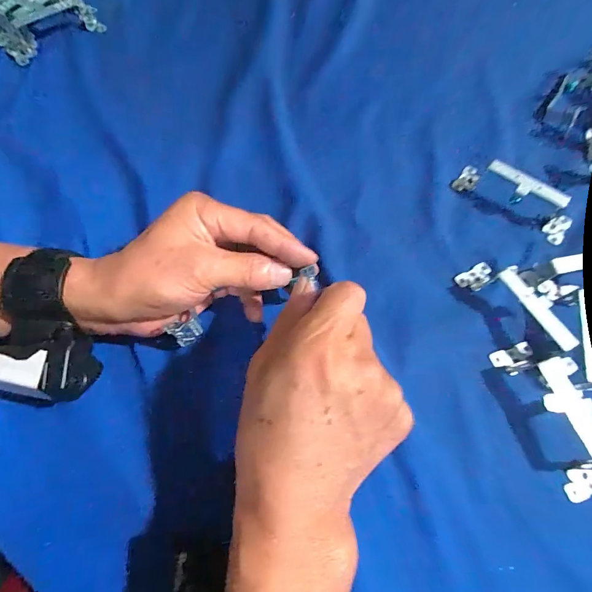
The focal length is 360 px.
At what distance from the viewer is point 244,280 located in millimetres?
234

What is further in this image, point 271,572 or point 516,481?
point 516,481

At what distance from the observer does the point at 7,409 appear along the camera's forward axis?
10.16 inches

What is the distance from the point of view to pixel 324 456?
0.547 ft

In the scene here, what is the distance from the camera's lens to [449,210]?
1.105 feet

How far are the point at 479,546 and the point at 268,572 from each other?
16.1 cm

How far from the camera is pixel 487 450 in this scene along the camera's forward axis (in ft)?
0.850

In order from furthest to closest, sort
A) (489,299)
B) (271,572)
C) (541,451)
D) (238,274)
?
(489,299) → (541,451) → (238,274) → (271,572)

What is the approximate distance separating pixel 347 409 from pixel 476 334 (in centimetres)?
16.9

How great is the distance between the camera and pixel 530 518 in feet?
0.790

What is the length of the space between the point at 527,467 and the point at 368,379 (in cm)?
17.4

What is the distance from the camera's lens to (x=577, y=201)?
343 millimetres

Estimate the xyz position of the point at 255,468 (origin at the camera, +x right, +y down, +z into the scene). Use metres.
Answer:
(-0.019, 0.080, 0.169)

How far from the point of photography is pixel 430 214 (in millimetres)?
335

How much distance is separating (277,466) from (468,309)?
0.673 feet

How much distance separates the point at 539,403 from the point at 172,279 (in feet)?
0.887

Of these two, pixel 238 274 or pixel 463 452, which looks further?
pixel 463 452

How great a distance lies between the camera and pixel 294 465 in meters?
0.165

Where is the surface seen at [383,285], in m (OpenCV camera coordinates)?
(0.073, -0.008, 0.302)

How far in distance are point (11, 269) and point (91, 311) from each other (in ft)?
0.184

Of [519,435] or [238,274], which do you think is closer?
[238,274]

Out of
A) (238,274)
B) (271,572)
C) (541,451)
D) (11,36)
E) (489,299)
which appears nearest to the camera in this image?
(271,572)

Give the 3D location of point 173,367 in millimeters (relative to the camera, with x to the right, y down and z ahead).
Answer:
(-93, 54, 276)
